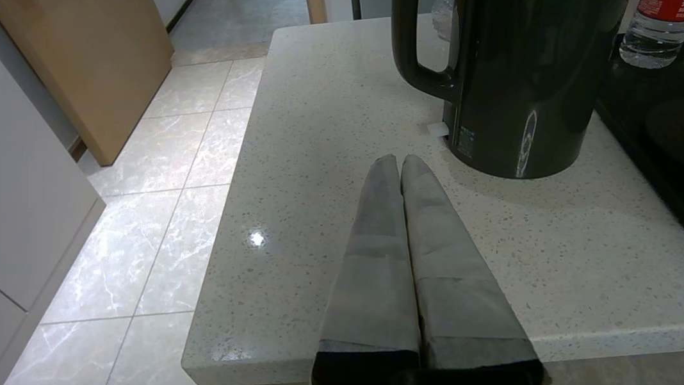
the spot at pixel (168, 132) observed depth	2153 mm
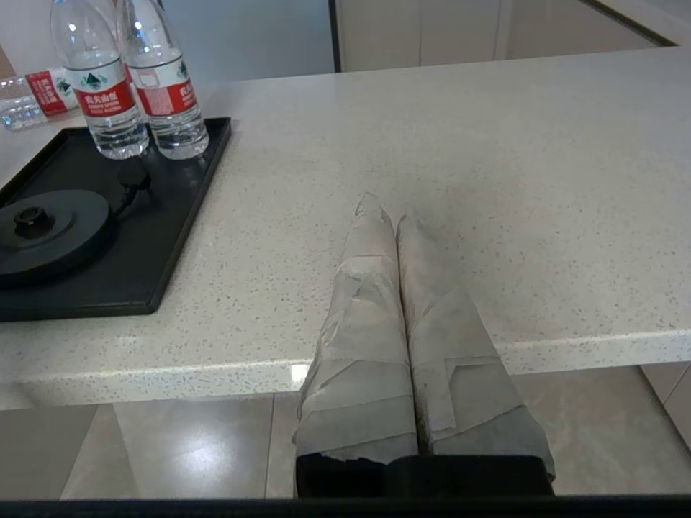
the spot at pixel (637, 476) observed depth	1102 mm
